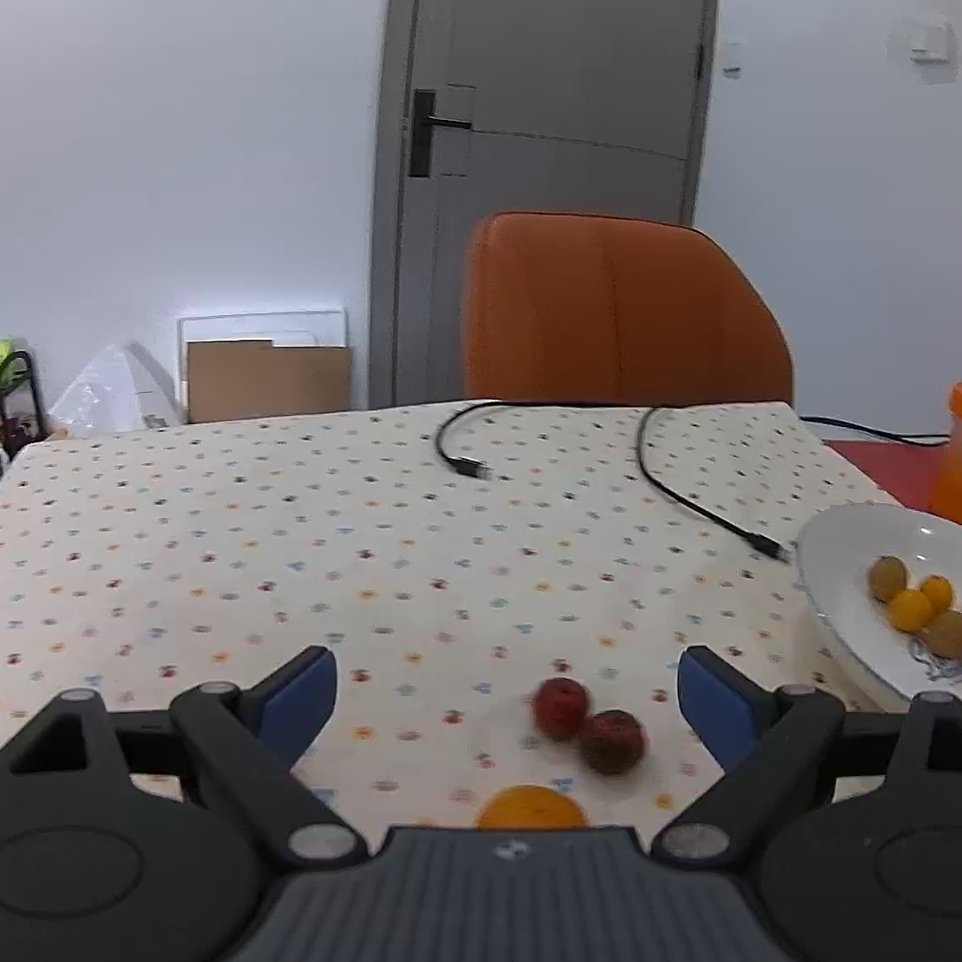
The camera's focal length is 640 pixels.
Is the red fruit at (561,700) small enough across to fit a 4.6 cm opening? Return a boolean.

True

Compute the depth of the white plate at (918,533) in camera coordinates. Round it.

35 cm.

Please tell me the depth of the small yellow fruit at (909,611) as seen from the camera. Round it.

30 cm.

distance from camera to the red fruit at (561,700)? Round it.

24 cm.

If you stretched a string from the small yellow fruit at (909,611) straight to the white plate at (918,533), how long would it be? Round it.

8 cm.

